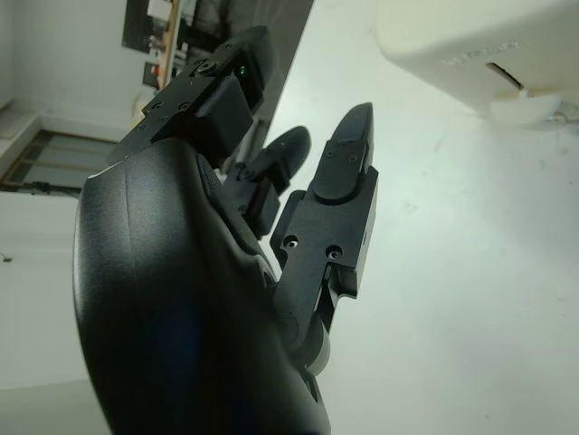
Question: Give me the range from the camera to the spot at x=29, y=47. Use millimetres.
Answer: 2987

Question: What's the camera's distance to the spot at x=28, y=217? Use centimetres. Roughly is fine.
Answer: 240

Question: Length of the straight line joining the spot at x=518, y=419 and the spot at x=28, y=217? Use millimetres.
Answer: 3320

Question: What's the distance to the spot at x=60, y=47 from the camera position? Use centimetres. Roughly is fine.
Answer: 301

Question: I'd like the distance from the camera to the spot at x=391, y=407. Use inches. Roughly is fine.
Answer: 13

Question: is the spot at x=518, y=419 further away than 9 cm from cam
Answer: yes

